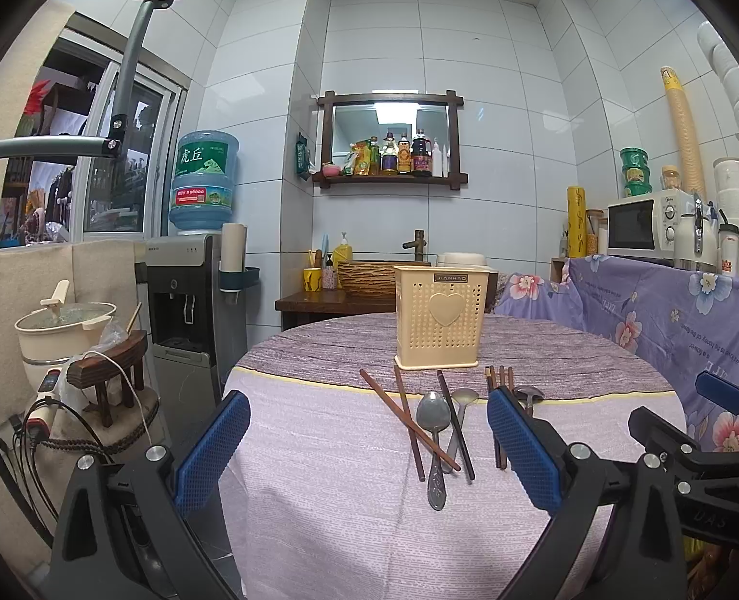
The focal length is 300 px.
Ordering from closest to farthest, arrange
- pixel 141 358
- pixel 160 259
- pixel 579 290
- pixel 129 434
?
pixel 129 434
pixel 141 358
pixel 160 259
pixel 579 290

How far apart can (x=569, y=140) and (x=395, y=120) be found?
1033 millimetres

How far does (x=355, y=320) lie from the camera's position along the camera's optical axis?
2.494ft

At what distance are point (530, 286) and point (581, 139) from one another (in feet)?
3.46

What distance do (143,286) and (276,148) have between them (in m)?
0.77

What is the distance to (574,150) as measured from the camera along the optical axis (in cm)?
124.2

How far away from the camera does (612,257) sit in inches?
33.44

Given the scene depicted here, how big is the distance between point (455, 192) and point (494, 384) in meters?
1.25

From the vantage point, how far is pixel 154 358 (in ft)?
3.08

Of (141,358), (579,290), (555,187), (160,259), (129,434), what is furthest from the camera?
(555,187)

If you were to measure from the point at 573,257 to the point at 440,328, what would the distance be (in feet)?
3.80

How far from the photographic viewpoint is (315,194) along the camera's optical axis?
147.1cm

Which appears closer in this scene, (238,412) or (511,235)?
(238,412)

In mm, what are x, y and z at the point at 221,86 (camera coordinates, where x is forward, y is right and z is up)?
(1033, -726, 1056)

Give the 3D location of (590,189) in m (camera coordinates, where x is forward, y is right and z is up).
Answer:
(1.163, 1.171, 0.591)

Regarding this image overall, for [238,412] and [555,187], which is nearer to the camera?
[238,412]

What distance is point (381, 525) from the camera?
15.8 cm

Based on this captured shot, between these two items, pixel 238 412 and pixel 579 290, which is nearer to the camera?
pixel 238 412

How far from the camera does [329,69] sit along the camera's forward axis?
52.97 inches

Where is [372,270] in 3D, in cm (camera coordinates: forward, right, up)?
(106.0, 1.2, 10.6)

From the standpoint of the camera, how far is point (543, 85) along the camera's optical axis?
3.932 feet

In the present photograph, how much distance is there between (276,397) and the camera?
0.35 m

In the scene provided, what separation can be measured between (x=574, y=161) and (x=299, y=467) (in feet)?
6.16
